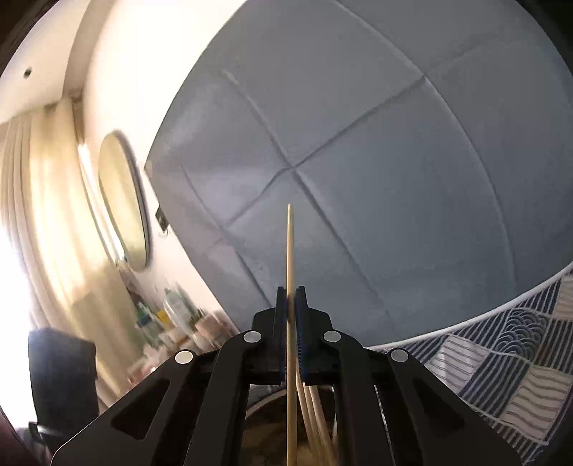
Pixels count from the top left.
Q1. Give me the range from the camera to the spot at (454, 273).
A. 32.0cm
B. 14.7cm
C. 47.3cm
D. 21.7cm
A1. D

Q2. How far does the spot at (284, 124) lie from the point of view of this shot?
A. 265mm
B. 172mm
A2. A

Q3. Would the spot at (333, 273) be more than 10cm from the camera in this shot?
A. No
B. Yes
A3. B

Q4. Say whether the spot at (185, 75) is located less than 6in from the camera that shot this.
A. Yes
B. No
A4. B

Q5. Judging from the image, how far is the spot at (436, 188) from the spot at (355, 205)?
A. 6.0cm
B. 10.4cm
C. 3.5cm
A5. B

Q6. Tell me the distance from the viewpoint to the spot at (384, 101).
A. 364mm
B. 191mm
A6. B

